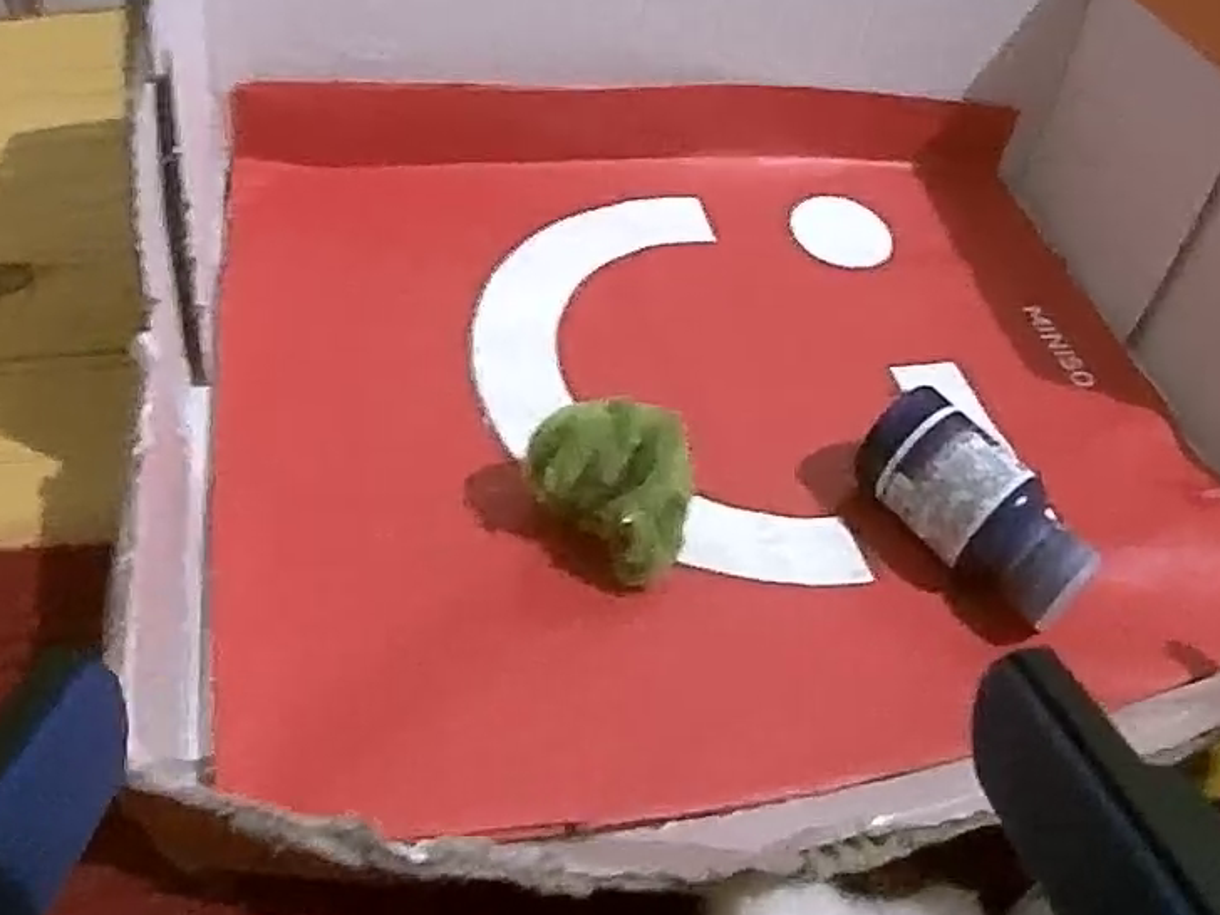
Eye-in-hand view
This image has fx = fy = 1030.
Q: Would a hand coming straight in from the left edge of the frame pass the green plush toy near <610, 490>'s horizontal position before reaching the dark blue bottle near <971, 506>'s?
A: yes
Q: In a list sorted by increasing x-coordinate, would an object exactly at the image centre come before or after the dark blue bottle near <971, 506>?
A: before
